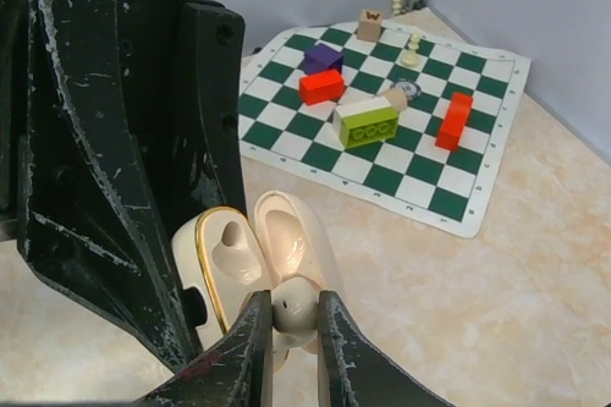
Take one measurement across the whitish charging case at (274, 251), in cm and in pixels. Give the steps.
Physical size ≈ 4.7 cm
Endpoints: (185, 288), (324, 231)
Size in pixels = √((324 − 185)² + (288 − 231)²) = 150 px
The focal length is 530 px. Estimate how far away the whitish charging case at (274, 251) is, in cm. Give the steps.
Depth = focal length × physical size / size in pixels = 530 × 4.7 / 150 = 16.6 cm
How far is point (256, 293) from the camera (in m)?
0.14
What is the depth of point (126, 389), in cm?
42.8
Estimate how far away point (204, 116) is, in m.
0.19
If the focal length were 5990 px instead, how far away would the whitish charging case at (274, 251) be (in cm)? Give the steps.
Depth = focal length × physical size / size in pixels = 5990 × 4.7 / 150 = 187.7 cm
